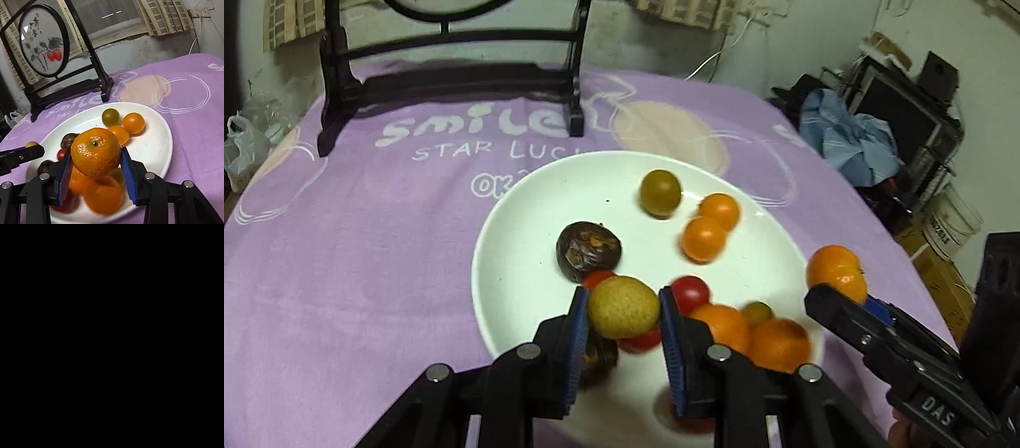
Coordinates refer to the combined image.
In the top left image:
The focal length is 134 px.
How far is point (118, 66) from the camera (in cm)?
101.6
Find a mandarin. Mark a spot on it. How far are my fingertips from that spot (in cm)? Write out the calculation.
Where the fingertips would meet: at (99, 153), depth ~ 12.9 cm
Mandarin: at (96, 151), depth ~ 10.3 cm
Ahead = object depth - fingertip depth = 10.3 - 12.9 = -2.6 cm
Right of the fingertips ~ -0.3 cm
Down from the fingertips ~ -0.9 cm
Total distance = sqrt(ahead**2 + right**2 + down**2) = sqrt((-2.6)**2 + (-0.3)**2 + (-0.9)**2) = 2.8 cm
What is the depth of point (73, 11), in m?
0.33
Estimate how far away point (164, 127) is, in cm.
17.8
